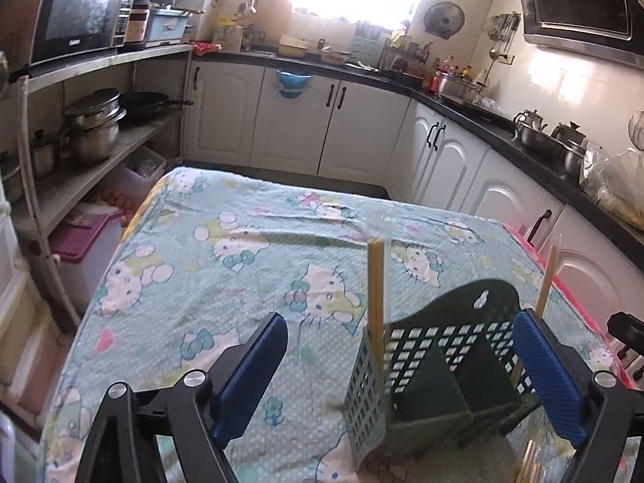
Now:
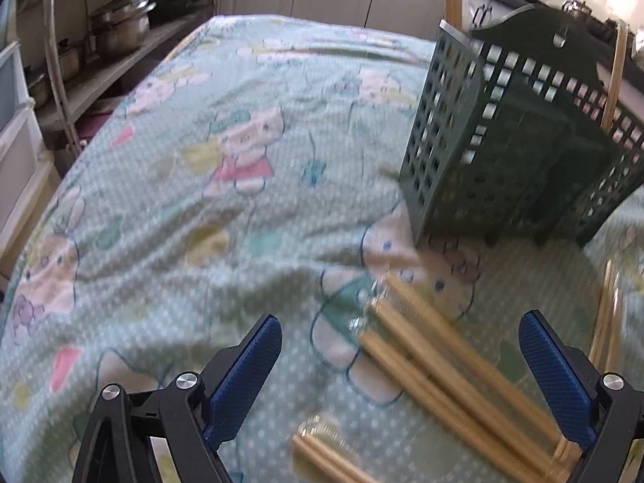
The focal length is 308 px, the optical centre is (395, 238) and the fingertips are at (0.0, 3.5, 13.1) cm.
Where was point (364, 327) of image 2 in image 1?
out of view
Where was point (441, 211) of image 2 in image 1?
[372, 456]
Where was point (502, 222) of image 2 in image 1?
[426, 447]
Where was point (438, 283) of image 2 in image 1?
out of view
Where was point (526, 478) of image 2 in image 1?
out of view
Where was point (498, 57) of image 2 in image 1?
[419, 334]
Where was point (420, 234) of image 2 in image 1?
[358, 467]
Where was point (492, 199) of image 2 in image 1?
[415, 442]
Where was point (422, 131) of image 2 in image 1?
[358, 390]
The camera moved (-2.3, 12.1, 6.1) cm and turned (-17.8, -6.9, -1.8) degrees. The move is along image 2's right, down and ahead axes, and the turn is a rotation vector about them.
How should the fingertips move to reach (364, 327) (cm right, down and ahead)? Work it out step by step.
Same point in image 1: out of view, so can't triangulate
Depth ~ 15.2 cm
Right of the camera ~ -1.6 cm
Down from the camera ~ 4.6 cm
Offset = (right, down, depth) - fingertips = (-1.6, 4.6, 15.2) - (0.0, 3.5, 13.1) = (-1.6, 1.1, 2.1) cm
Between the fingers? no
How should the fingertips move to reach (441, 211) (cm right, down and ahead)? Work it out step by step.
Same point in image 1: (372, 456)
Lens distortion: too large to triangulate
Depth ~ 18.2 cm
Right of the camera = (x - centre x) * depth / focal length = (441 - 395) * 18.2 / 308 = 2.7 cm
Down from the camera = (y - centre y) * depth / focal length = (211 - 238) * 18.2 / 308 = -1.6 cm
Offset = (right, down, depth) - fingertips = (2.7, -1.6, 18.2) - (0.0, 3.5, 13.1) = (2.7, -5.1, 5.1) cm
Between the fingers? no
